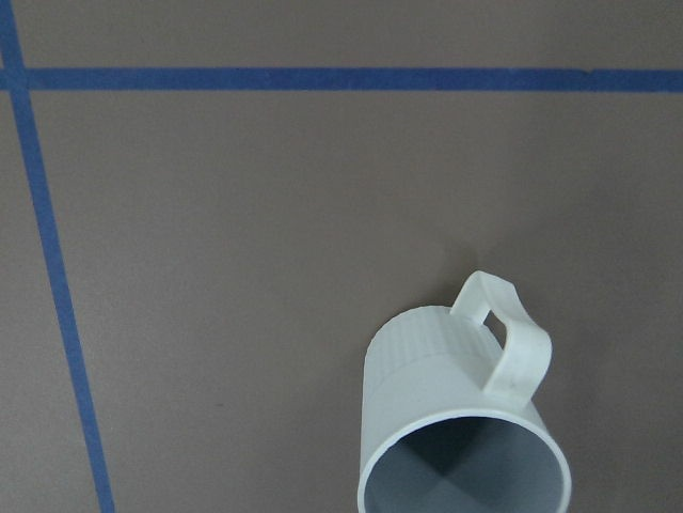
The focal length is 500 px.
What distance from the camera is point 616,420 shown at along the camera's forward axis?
289 millimetres

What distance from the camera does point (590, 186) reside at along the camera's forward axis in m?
0.24

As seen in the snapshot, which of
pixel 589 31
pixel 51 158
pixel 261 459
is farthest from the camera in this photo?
pixel 261 459

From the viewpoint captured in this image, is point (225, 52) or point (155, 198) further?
point (155, 198)

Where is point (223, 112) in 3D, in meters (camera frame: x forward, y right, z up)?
(0.237, -0.057, 0.070)

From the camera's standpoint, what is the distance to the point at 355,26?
0.22 m

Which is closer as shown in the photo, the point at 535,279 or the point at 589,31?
the point at 589,31

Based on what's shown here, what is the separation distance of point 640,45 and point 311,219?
0.17 meters

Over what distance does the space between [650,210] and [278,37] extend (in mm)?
198

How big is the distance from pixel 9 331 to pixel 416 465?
0.24 meters

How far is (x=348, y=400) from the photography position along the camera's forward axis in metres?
0.29

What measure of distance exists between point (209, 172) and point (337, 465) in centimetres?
19.1

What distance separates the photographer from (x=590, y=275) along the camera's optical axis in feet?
0.85

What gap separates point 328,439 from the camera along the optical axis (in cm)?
30.0

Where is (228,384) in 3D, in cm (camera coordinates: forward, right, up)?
(28.9, -6.6, -7.3)

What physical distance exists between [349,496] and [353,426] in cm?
5.3

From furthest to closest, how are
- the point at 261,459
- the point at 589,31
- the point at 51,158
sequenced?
1. the point at 261,459
2. the point at 51,158
3. the point at 589,31

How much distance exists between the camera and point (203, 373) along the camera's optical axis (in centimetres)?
28.7

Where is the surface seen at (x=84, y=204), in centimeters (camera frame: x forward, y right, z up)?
(25.5, -13.2, 2.8)

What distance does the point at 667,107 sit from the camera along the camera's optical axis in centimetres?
22.9

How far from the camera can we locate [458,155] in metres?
0.24

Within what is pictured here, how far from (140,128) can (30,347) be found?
147 millimetres

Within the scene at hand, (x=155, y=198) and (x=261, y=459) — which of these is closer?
(x=155, y=198)
